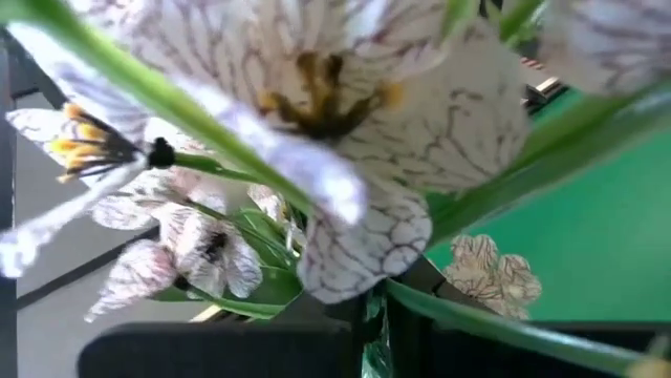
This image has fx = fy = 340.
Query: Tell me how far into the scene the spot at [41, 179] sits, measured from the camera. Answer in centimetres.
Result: 189.6 centimetres.
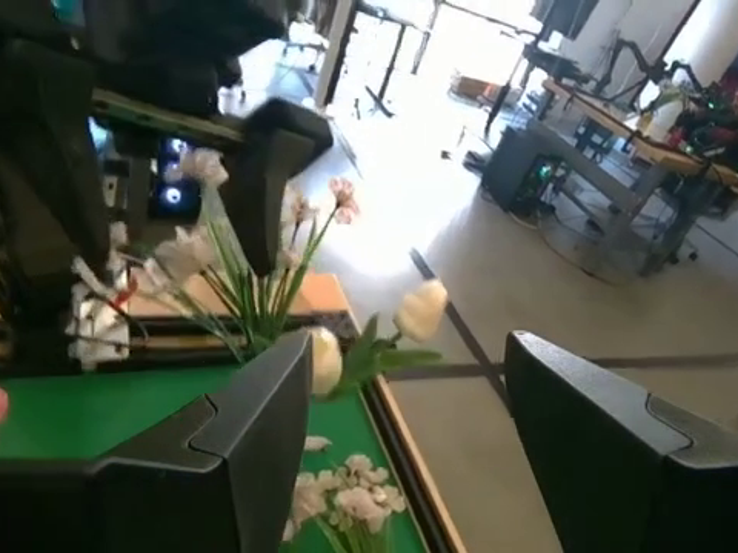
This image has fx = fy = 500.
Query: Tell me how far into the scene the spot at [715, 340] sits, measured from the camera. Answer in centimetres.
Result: 298.6 centimetres.
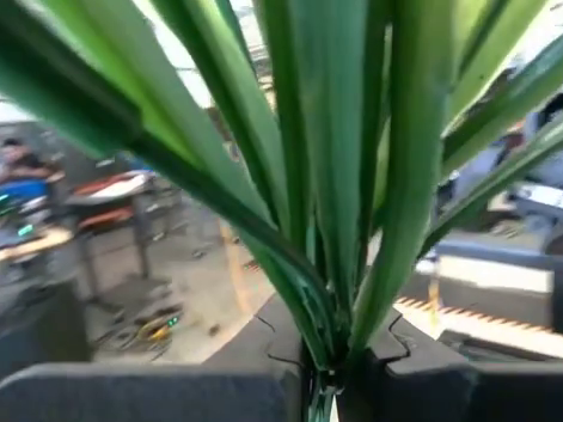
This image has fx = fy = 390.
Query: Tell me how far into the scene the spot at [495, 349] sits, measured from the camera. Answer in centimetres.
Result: 77.4 centimetres.
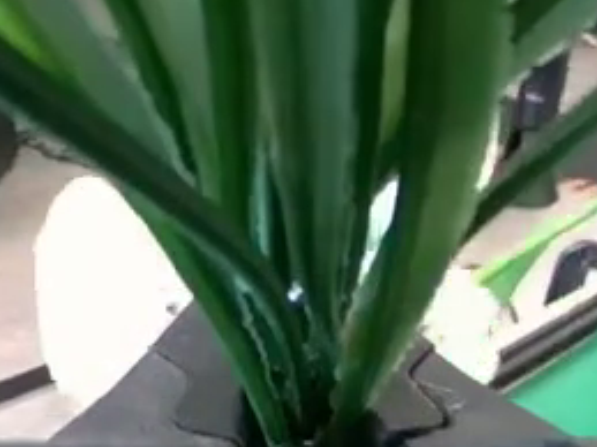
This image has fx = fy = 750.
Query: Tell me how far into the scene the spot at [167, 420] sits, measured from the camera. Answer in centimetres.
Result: 6.2 centimetres.
